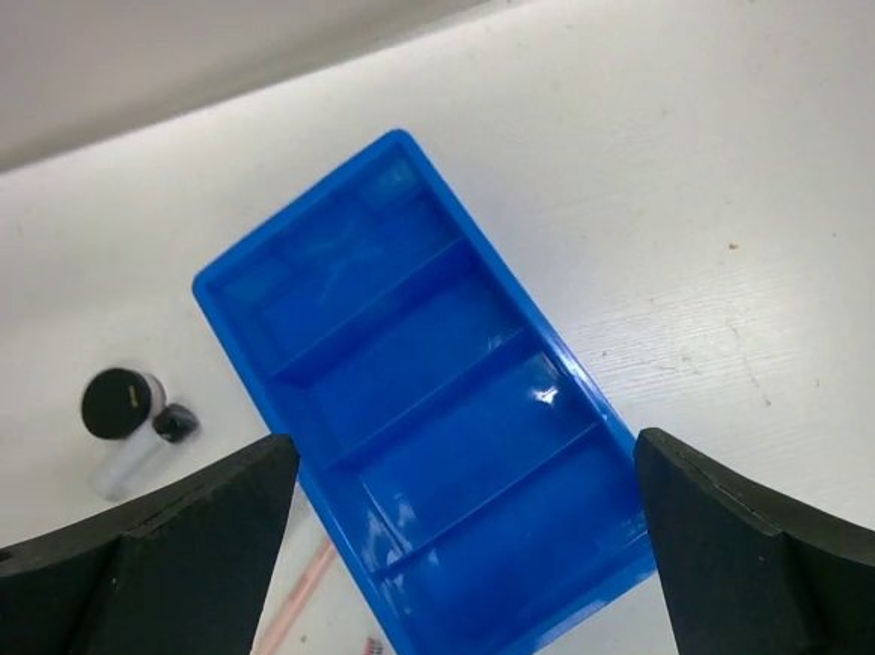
Is the thin pink pencil @ (323, 557) leftwards compared to the claw?
(A) No (B) Yes

(B)

Robot, is the blue tray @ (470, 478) under 5.2 inches from your finger tips?
(A) Yes (B) No

(B)

Approach-axis distance from fingertips to the thin pink pencil @ (323, 557), please.
(A) 4.0 inches (B) 6.7 inches

(A)

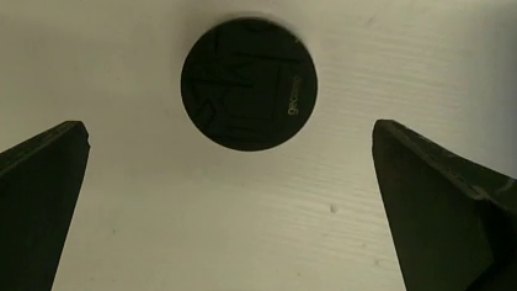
Robot, is the black round compact under 5 inches from your finger tips?
(A) No (B) Yes

(B)

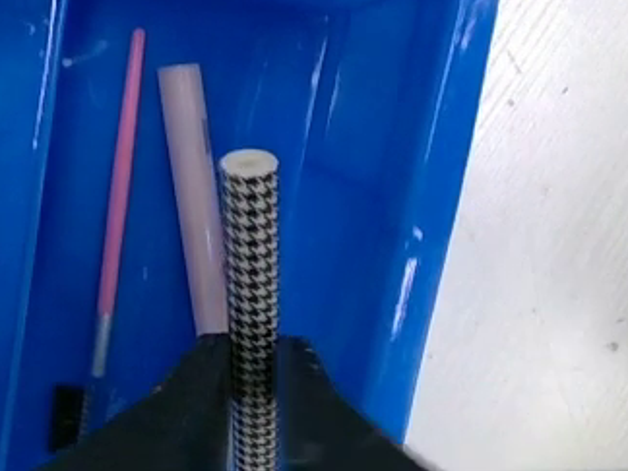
Robot, is the thin pink pencil under 2 inches from your finger tips?
(A) No (B) Yes

(A)

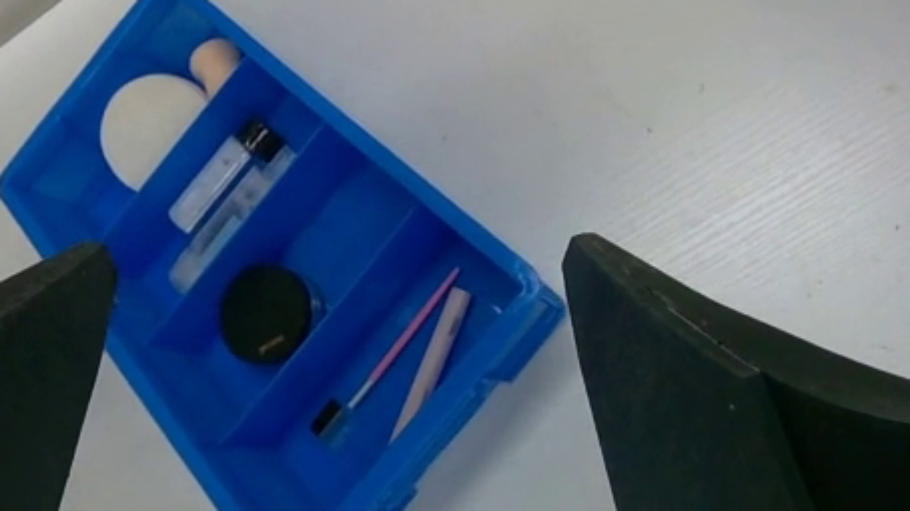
Robot, is the pink brush @ (335, 411) under 17 inches from your finger tips?
(A) No (B) Yes

(B)

